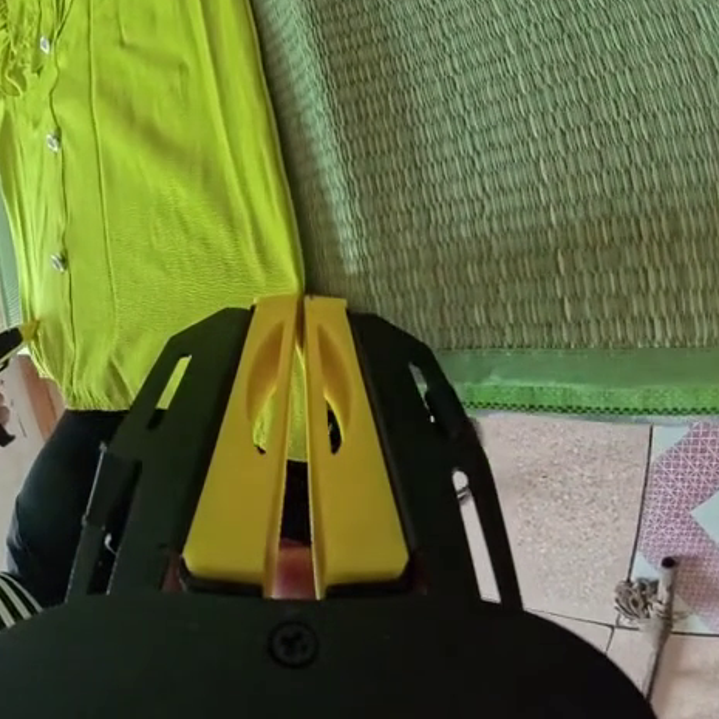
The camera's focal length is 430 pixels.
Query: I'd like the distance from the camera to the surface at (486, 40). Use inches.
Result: Its depth is about 5.9 in.
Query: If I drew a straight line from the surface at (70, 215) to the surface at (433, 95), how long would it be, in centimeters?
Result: Around 45.1 cm, point to point.
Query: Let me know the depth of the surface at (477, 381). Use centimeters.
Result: Looks like 21.1 cm.
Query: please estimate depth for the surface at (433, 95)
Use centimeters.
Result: Estimated at 17.4 cm.
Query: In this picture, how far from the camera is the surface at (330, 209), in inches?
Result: 9.0 in or so.
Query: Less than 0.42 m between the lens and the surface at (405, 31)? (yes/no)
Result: yes
